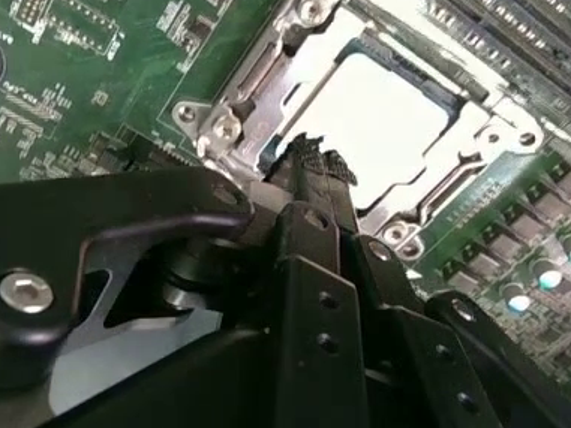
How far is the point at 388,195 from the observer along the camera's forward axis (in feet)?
0.647

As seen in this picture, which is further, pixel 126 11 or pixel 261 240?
pixel 126 11

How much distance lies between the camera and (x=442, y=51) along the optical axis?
174 millimetres

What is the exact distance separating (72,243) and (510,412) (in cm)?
7.6

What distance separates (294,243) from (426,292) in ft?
0.443

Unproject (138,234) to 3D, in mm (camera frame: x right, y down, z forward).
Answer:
(-23, 3, 91)

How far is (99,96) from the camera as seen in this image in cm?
18.7

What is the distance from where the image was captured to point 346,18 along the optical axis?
165 mm

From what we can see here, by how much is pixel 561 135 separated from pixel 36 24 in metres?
0.166

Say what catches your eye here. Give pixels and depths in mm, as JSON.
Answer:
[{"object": "cpu", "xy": [384, 123], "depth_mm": 181}, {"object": "cover", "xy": [242, 95], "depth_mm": 179}]

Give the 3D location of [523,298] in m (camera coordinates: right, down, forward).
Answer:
(0.087, 0.031, 0.220)

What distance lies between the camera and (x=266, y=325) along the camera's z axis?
0.294 ft

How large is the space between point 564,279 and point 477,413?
0.162m

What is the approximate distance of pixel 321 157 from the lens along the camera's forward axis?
15.6 centimetres

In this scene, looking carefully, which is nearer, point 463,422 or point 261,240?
point 463,422

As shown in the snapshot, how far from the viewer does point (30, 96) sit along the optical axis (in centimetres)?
18.8

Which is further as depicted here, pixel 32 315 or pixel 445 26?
pixel 445 26

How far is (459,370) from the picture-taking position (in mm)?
91
